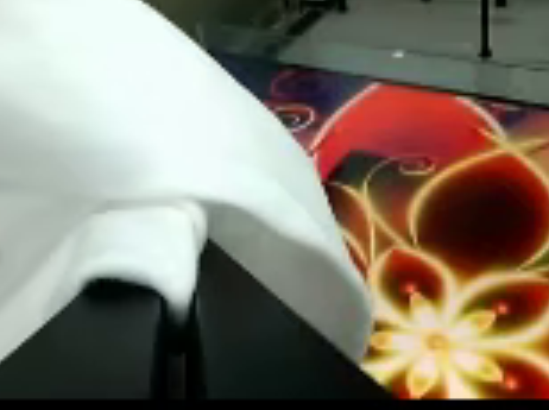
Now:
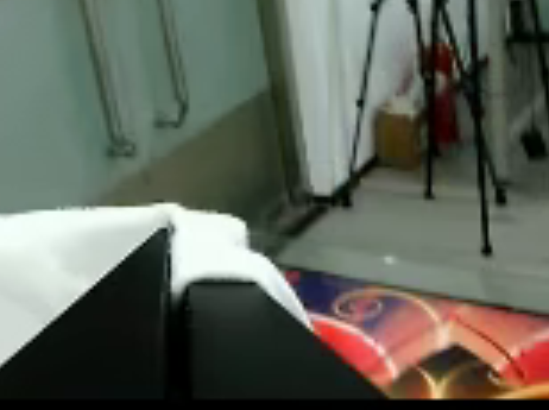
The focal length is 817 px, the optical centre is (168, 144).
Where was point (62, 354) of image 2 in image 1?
on the gripper
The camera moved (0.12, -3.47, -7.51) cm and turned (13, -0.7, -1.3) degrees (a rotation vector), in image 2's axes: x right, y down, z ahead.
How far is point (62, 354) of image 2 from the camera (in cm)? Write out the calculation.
Match in image 1: it moves with the camera, so can't triangulate
Depth by eye ≈ 13.3 cm
